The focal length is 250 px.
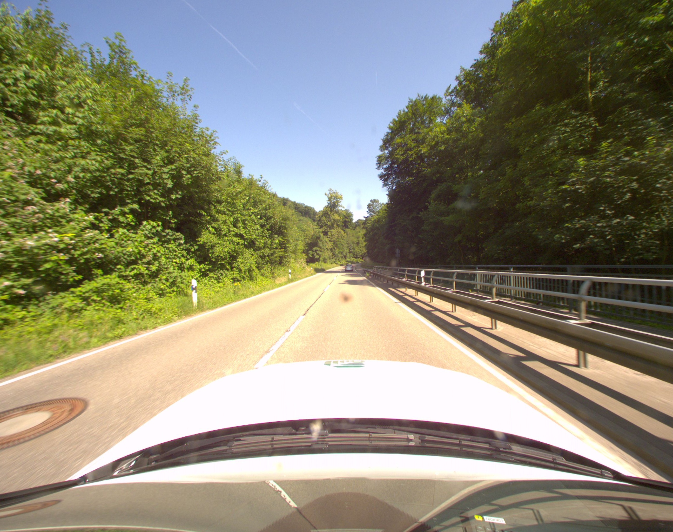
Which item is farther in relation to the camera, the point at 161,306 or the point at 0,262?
the point at 161,306

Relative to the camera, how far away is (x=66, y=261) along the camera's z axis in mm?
5716

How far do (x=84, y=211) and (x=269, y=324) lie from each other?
6.60m

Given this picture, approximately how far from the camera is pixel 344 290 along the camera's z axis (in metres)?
15.2

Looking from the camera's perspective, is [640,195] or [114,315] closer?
[114,315]

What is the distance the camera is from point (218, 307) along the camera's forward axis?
9.80 meters

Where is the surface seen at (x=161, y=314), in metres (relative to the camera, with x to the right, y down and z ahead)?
(-5.50, 1.53, 7.71)

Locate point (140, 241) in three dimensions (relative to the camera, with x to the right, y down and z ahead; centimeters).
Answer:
(-694, -78, 872)

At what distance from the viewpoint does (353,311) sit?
846 cm

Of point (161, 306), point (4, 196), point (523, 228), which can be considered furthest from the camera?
point (523, 228)

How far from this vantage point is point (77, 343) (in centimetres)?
494

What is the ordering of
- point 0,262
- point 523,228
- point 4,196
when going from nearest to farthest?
point 0,262
point 4,196
point 523,228

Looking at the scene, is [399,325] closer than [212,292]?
Yes

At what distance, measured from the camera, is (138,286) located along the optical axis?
8.66 meters

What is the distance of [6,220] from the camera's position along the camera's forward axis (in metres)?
5.54

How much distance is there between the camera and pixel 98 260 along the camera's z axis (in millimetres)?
7386

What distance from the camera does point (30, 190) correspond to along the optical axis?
19.8 feet

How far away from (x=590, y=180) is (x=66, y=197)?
17039 millimetres

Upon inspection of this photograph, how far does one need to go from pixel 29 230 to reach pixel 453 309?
10785 millimetres

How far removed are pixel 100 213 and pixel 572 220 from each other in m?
17.5

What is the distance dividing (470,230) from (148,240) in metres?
23.4

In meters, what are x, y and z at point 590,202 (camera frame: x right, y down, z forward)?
(9.71, -2.38, 9.82)

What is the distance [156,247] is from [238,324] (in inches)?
205
